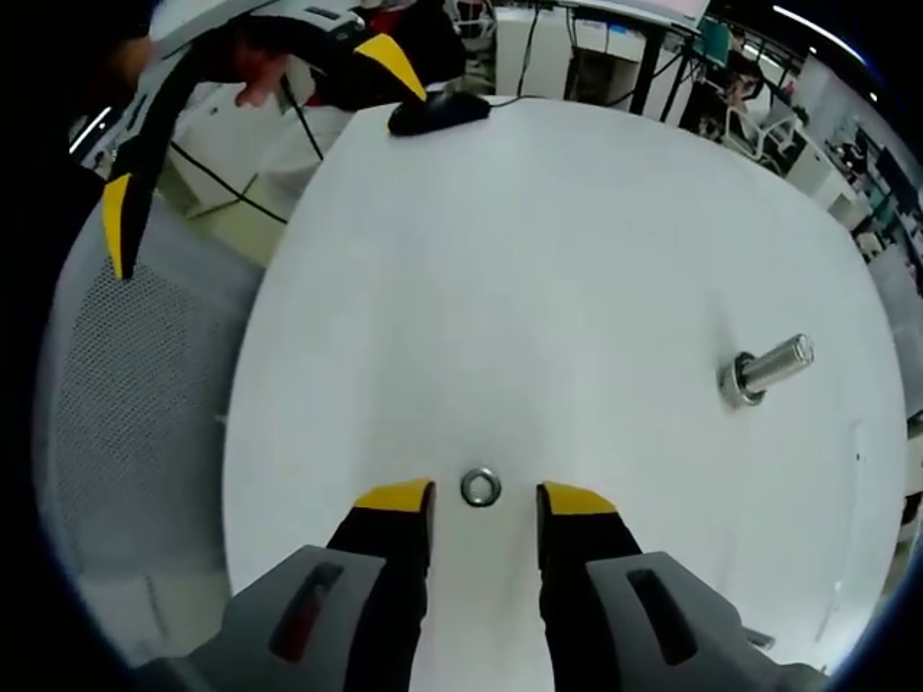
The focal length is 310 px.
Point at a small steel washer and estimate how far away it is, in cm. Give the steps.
Location: (479, 486)
Edge pixels: (460, 487), (501, 487)
Apparent size = 501 − 460 = 41 px
True size ≈ 1.8 cm
Distance from the camera = focal length × true size ÷ apparent size = 310 × 1.8 ÷ 41 = 13.6 cm
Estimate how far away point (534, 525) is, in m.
0.122
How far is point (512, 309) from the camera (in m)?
0.164
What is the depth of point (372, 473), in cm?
13.3
